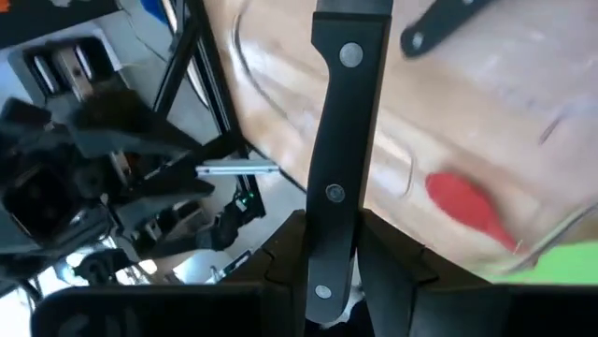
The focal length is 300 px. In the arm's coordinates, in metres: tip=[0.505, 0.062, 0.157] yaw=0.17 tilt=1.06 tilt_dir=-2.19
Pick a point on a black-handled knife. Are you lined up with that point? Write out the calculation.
Black-handled knife: at (351, 21)
Spot straight below the gripper: (540, 59)
Error right in the picture ≈ -0.024 m
Error up in the picture ≈ 0.055 m
Picture right, in the arm's axes = (cos(yaw), sin(yaw)) = (cos(0.17), sin(0.17)) = (0.986, 0.169)
Picture up, in the arm's axes = (-sin(yaw), cos(yaw)) = (-0.169, 0.986)
Move = error right × picture right + error up × picture up = -0.024 × (0.986, 0.169) + 0.055 × (-0.169, 0.986) = (-0.033, 0.050) m
Target = tip + move = (0.505, 0.062) + (-0.033, 0.050) = (0.472, 0.112) m
Distance to move = √((-0.033)² + 0.050²) = 0.060 m
Lined up (within 0.02 m)? 0.060 ≥ 0.02, so no
